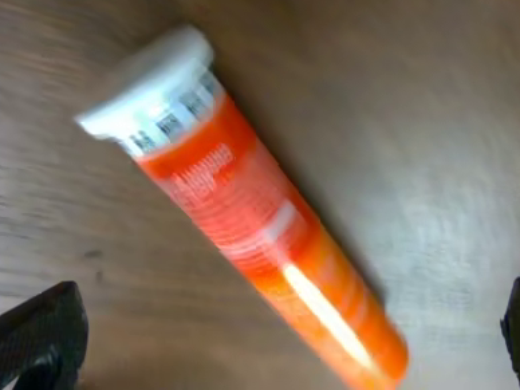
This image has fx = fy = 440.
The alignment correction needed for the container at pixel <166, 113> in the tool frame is 2.8 centimeters left and 3.8 centimeters up.
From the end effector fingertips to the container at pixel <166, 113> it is 5.0 centimeters.
